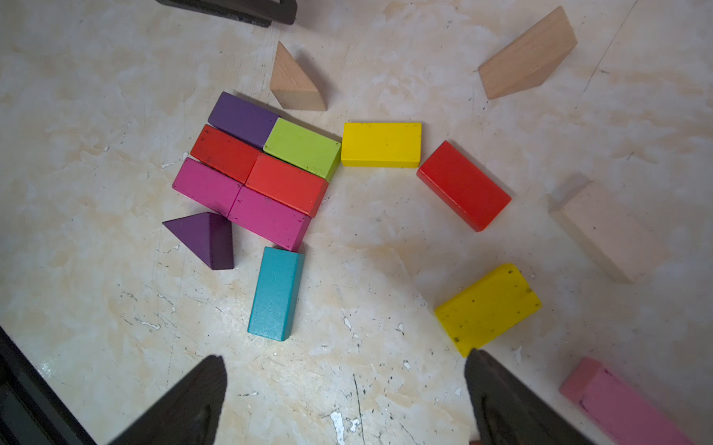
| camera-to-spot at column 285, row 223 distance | 21 centimetres. |
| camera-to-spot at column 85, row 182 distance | 25 centimetres. |
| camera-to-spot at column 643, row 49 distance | 21 centimetres. |
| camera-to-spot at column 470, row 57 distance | 23 centimetres. |
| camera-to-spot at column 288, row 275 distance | 20 centimetres. |
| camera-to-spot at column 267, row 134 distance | 22 centimetres. |
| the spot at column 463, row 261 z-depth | 20 centimetres. |
